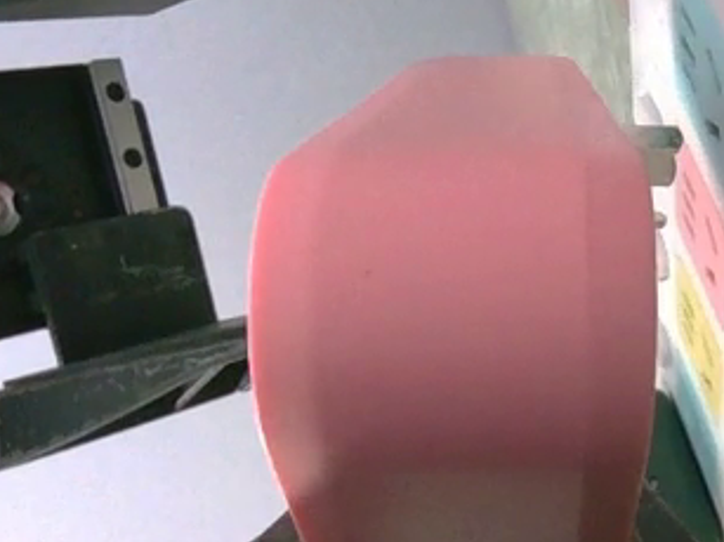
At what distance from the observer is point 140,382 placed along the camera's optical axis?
281 mm

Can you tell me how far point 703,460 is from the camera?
0.273 metres

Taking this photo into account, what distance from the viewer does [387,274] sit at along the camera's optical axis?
0.273 ft

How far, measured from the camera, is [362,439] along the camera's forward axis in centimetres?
8.7

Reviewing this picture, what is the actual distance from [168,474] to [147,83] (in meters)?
0.315

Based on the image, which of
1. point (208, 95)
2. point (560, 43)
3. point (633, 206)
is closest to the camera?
point (633, 206)

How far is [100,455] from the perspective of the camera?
0.880 meters

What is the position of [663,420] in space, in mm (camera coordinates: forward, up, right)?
(290, -44, 89)

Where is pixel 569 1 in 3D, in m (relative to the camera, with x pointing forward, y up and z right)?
(0.487, 0.128, 0.099)

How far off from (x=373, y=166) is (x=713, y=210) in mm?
125

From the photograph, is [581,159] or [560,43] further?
[560,43]

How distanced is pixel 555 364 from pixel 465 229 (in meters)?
0.013

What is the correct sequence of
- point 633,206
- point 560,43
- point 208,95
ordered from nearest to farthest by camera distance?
1. point 633,206
2. point 560,43
3. point 208,95

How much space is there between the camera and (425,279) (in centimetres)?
8.3

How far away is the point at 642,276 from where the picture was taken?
8.1cm

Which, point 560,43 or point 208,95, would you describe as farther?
point 208,95

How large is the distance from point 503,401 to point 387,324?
0.45 inches

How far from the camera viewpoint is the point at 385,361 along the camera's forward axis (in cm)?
8.4

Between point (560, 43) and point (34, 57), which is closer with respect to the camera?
point (560, 43)

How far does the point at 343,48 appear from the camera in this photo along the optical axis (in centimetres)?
81.9

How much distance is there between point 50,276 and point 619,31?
225mm

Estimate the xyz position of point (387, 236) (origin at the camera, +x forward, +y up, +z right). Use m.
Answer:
(0.084, 0.003, 0.002)

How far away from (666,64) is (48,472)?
779mm
